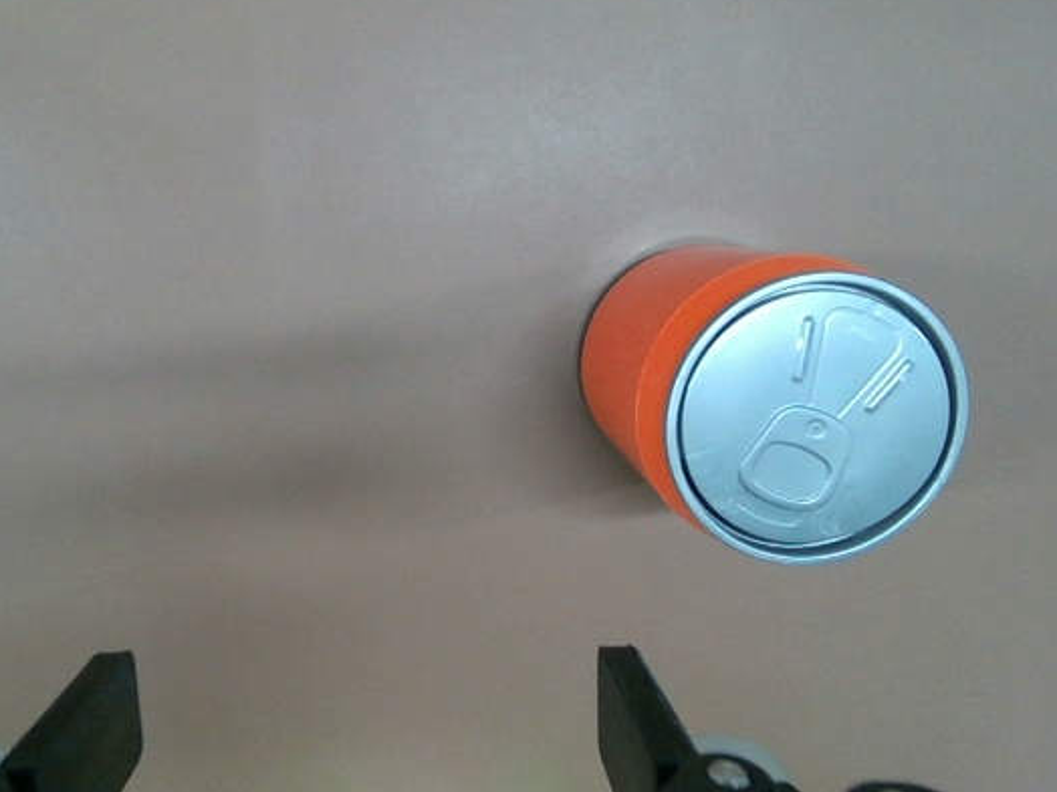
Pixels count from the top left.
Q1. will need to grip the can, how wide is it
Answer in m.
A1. Approx. 0.166 meters

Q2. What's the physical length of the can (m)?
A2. Approx. 0.249 meters

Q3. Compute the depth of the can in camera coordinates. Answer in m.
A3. Approx. 0.423 meters

